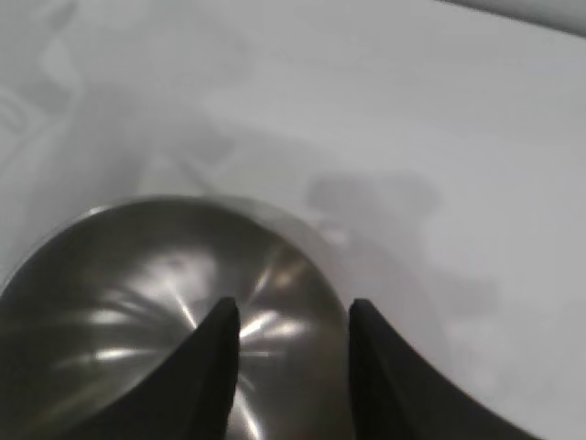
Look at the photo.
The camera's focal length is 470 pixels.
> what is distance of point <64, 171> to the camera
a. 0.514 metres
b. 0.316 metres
b. 0.316 metres
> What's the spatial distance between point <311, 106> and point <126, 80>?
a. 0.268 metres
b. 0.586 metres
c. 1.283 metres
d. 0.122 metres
d. 0.122 metres
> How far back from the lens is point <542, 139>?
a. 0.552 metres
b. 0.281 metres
b. 0.281 metres
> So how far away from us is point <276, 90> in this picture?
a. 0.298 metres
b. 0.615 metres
a. 0.298 metres
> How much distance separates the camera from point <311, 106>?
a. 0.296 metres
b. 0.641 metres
a. 0.296 metres
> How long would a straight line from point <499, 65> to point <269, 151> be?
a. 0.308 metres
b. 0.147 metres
b. 0.147 metres
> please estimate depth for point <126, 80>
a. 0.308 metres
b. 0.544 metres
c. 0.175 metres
a. 0.308 metres
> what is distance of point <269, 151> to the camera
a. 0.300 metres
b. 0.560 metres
a. 0.300 metres
